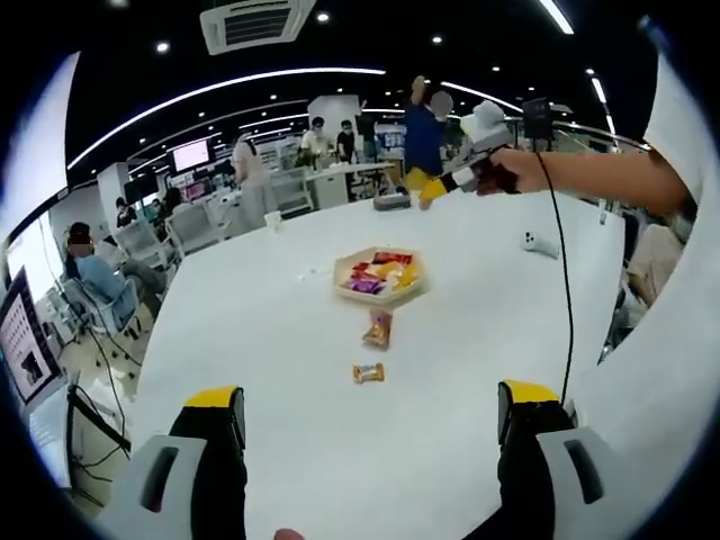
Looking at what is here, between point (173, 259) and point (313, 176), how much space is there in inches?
74.27

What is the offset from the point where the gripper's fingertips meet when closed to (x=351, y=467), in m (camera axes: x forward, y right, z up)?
(0.078, -0.014, -0.161)

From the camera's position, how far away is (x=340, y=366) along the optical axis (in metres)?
0.335

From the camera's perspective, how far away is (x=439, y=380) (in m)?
0.292

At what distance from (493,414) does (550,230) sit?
78.8 cm

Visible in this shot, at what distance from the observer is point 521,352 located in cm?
30.2

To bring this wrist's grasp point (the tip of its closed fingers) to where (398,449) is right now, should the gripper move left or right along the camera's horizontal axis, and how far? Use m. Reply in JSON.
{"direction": "right", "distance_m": 0.039}

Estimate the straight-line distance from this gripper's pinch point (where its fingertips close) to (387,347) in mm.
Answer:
245

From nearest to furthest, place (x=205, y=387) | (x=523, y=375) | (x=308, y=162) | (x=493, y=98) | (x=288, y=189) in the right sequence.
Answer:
(x=523, y=375) → (x=205, y=387) → (x=288, y=189) → (x=308, y=162) → (x=493, y=98)

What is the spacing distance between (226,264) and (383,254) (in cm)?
52.4

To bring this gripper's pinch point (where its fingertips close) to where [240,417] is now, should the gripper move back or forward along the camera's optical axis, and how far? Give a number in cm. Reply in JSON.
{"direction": "back", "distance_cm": 4.0}

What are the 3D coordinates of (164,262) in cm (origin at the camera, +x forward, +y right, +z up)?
(158.7, -183.1, 12.5)

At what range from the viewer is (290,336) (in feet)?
1.303

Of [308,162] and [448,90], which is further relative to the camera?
[448,90]

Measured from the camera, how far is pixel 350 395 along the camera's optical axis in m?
0.290

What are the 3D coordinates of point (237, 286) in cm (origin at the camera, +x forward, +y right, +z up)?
(57.5, -34.5, -2.6)

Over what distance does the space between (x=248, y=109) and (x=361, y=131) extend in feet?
10.173

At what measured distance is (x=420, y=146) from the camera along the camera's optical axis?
57.82 inches

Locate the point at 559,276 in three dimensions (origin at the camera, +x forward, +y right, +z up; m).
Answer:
(0.451, 0.481, 0.001)

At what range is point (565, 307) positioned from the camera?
0.360 metres

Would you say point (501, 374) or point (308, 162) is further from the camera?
point (308, 162)

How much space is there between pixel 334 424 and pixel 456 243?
57.1cm

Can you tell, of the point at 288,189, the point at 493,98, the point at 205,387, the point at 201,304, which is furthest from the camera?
the point at 493,98

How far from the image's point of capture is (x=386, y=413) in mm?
262

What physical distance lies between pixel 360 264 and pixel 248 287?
297 mm

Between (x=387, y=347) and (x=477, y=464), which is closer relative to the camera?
(x=477, y=464)

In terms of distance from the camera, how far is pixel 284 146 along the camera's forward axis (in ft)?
16.843
